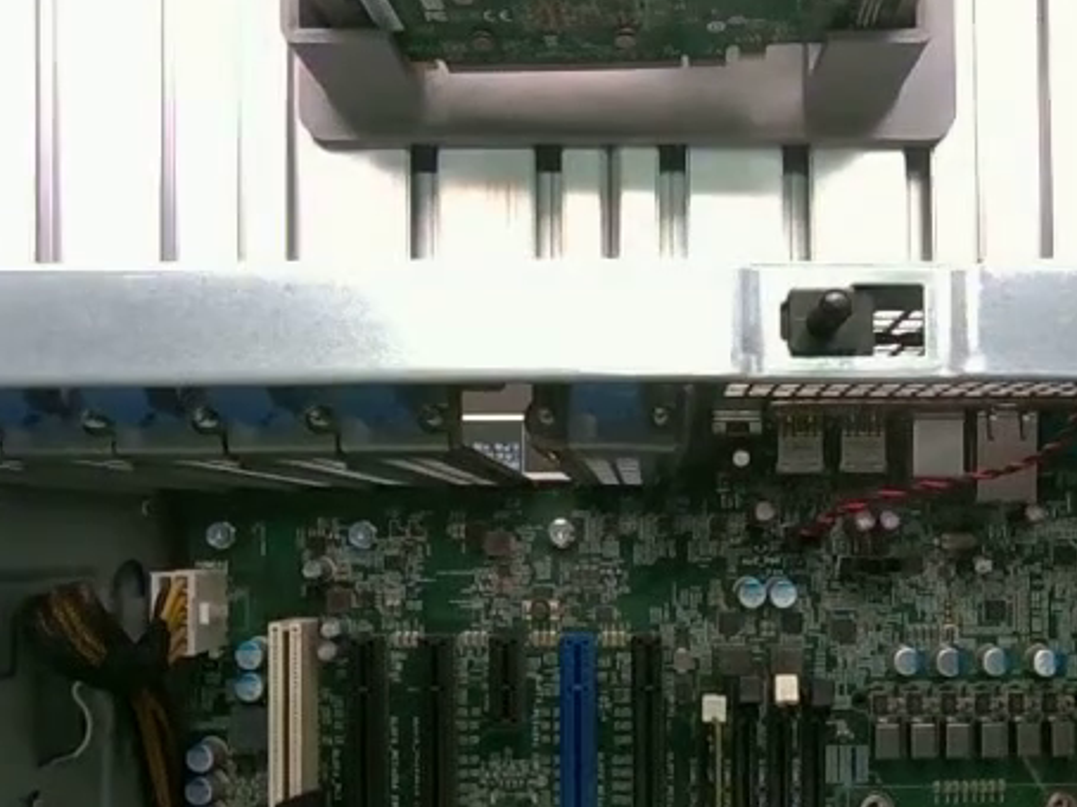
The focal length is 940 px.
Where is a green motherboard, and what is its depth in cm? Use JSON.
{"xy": [496, 5], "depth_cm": 24.7}
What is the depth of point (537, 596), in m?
0.279
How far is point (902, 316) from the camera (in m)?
0.131
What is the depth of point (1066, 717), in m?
0.281
